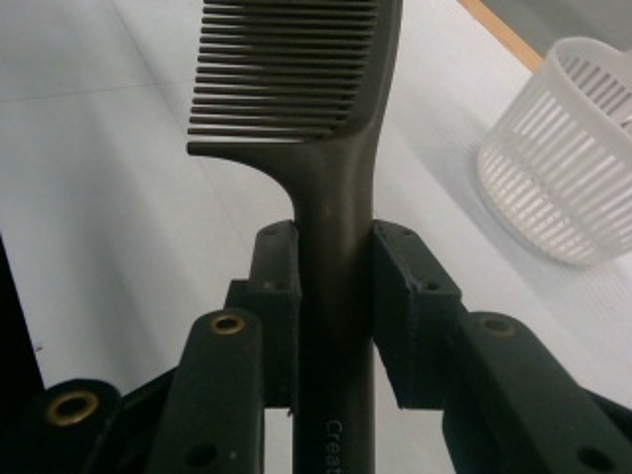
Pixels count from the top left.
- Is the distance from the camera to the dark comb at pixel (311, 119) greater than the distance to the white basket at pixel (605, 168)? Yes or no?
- no
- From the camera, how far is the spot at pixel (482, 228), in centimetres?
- 30.9 cm
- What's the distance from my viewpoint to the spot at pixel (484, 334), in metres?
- 0.068 m
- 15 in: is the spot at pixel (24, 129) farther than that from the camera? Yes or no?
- no
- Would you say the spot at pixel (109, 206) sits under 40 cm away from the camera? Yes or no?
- yes
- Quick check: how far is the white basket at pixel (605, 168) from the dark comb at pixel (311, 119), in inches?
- 9.2 in
